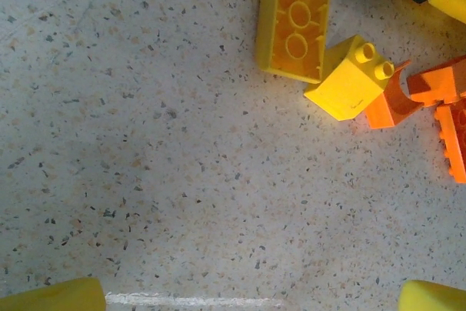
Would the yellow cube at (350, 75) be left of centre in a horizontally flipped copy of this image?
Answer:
yes
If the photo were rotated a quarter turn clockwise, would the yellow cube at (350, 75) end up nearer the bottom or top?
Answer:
bottom
